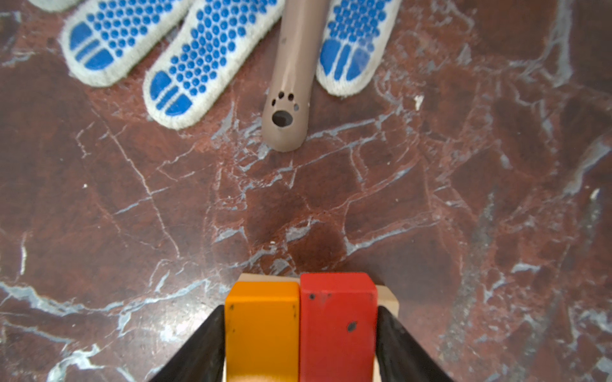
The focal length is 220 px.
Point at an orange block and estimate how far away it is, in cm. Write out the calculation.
Position in the image: (261, 330)
Edge pixels: (225, 331), (299, 331)
Apparent size = 299 - 225 = 74 px
Physical size ~ 2.8 cm
Distance = focal length * physical size / apparent size = 220 * 2.8 / 74 = 8.3 cm
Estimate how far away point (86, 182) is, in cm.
10.5
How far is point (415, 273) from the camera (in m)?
0.11
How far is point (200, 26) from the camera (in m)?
0.09
